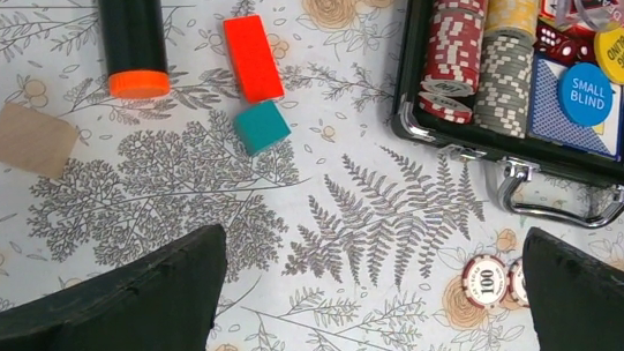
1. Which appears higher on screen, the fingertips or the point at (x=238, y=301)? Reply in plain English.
The fingertips are higher in the image.
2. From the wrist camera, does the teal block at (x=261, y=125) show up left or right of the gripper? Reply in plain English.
Relative to the gripper, the teal block at (x=261, y=125) is on the left.
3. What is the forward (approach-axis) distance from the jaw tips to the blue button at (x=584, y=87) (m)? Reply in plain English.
Along the gripper's pointing direction, the blue button at (x=584, y=87) lies ahead of the fingertips by 0.217 m.
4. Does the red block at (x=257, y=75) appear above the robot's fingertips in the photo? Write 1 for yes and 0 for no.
1.
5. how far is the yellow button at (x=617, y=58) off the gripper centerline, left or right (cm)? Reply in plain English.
The off-center distance of the yellow button at (x=617, y=58) from the gripper centerline is 19.5 cm to the right.
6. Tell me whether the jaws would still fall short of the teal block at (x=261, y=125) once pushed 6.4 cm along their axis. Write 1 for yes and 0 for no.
1
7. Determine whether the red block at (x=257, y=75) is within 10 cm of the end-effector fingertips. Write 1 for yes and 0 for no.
0
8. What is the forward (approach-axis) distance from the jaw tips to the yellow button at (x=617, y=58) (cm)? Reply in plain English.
Measured along the approach axis, the fingertips are short of the yellow button at (x=617, y=58) by 24.4 cm.
